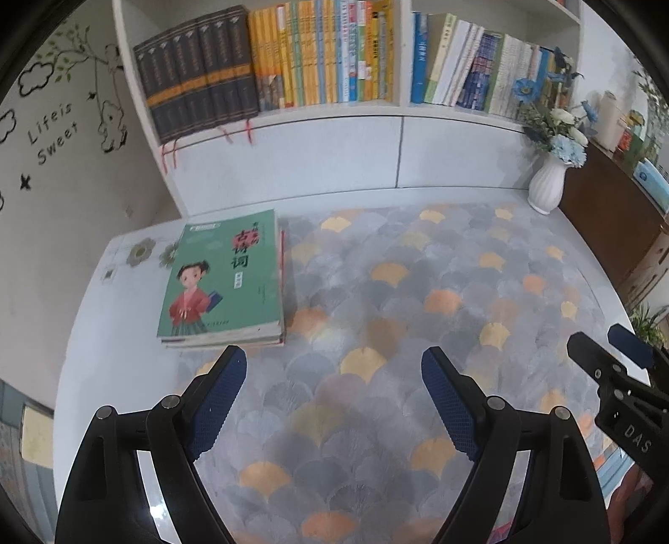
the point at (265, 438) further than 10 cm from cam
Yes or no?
yes
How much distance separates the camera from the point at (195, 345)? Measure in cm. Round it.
29 cm
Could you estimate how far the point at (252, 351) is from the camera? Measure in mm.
307 mm
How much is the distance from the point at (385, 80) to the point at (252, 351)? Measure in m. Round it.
0.53 m
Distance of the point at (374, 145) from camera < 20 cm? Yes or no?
no
